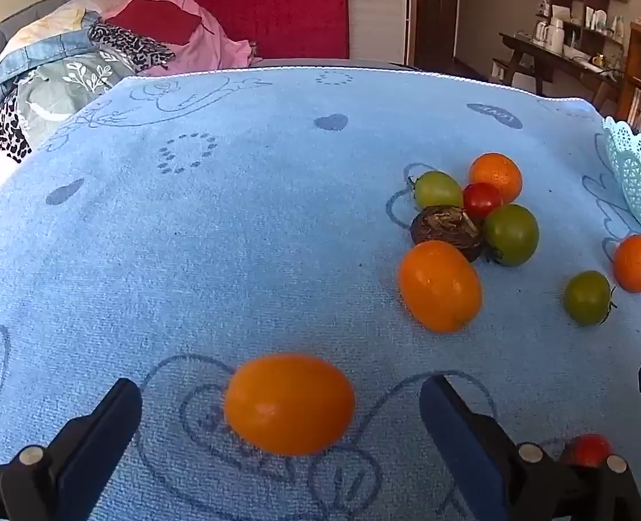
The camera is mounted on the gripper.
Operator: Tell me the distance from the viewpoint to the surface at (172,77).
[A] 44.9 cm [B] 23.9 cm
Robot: A
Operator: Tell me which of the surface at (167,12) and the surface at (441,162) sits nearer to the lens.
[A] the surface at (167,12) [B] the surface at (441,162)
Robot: B
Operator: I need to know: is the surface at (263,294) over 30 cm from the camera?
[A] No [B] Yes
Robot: A
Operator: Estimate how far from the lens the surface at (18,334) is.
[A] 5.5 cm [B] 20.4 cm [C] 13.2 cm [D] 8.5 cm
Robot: C
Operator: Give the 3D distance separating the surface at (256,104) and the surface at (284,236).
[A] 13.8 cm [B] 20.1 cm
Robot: B
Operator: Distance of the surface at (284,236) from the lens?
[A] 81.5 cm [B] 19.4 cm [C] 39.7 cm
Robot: B
